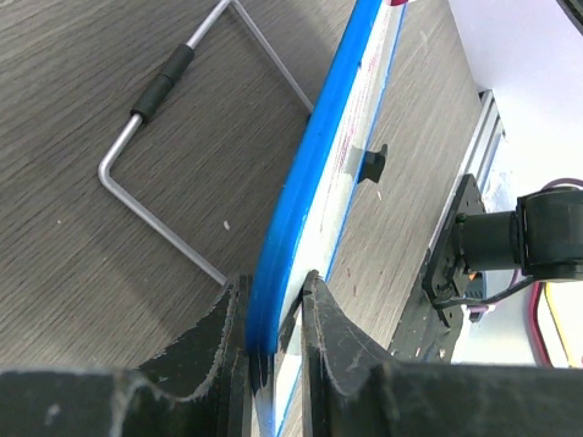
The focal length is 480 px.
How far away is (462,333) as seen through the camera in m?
0.533

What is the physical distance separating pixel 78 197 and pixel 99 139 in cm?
2.9

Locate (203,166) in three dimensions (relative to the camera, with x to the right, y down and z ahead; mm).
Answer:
(-48, -28, 264)

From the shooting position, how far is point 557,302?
834 millimetres

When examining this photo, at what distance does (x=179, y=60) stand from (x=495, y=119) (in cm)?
59.7

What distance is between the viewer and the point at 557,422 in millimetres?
32

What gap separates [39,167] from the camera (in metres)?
0.194

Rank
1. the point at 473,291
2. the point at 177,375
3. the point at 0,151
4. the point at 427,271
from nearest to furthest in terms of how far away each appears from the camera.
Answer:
the point at 177,375 → the point at 0,151 → the point at 427,271 → the point at 473,291

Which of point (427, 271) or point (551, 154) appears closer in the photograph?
point (427, 271)

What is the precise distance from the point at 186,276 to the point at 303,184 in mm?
157

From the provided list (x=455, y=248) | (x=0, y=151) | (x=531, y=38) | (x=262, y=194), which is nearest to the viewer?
(x=0, y=151)

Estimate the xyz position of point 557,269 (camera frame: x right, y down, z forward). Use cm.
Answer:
(24.7, 4.7, 44.5)

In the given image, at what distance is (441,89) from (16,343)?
52.4 cm

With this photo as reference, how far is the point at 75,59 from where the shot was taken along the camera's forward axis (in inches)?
8.33

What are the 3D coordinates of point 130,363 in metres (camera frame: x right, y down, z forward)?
(-0.073, 0.066, 0.215)

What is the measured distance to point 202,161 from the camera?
263 millimetres

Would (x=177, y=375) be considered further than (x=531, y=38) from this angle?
No

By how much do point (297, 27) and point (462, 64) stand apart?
14.93 inches

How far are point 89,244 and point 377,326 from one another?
256 millimetres

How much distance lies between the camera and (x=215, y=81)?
0.279 meters

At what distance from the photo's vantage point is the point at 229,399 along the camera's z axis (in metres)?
0.069

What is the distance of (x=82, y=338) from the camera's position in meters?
0.200

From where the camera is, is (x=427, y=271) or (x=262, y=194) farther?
(x=427, y=271)
